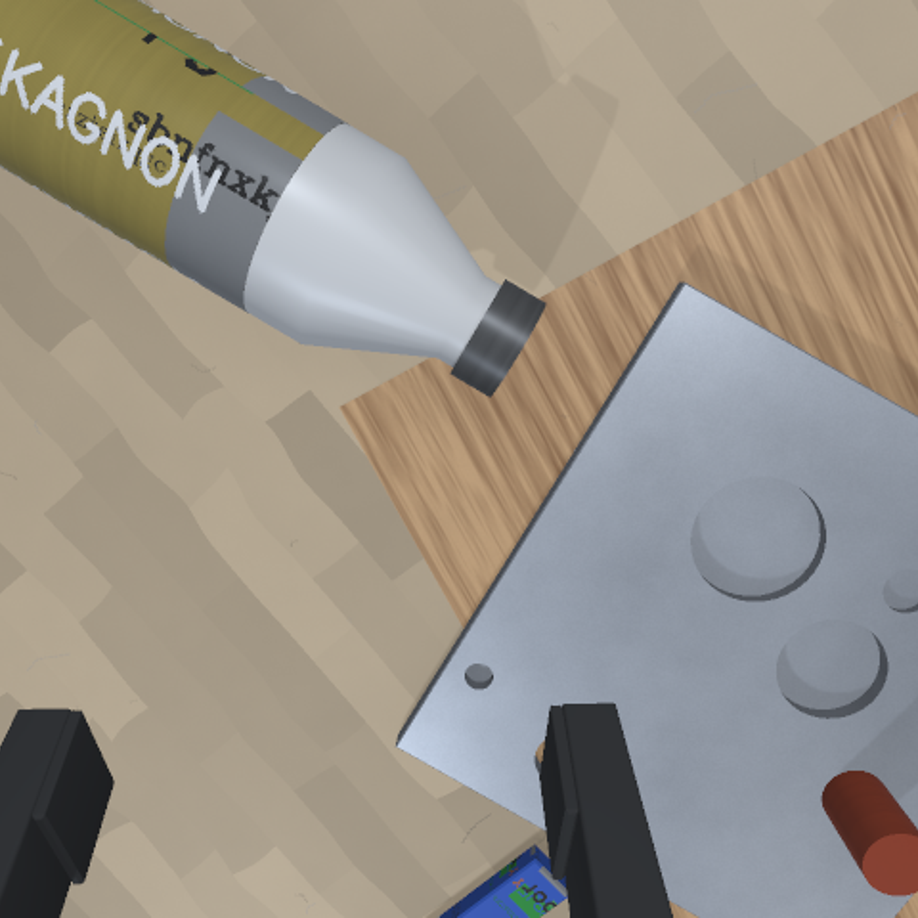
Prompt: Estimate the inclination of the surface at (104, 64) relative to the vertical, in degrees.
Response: 69°

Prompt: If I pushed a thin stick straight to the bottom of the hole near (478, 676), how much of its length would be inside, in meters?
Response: 0.005 m

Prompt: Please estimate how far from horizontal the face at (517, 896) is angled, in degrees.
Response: 0°

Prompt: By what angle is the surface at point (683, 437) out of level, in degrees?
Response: 0°

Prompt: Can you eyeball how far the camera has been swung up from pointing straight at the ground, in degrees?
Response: 12°

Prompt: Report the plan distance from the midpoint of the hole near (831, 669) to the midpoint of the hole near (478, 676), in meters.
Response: 0.111 m

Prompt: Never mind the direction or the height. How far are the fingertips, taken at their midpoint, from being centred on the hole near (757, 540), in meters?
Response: 0.108 m

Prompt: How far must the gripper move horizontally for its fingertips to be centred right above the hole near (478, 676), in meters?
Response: 0.056 m

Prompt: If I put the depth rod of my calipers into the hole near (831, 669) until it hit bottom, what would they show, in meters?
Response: 0.006 m

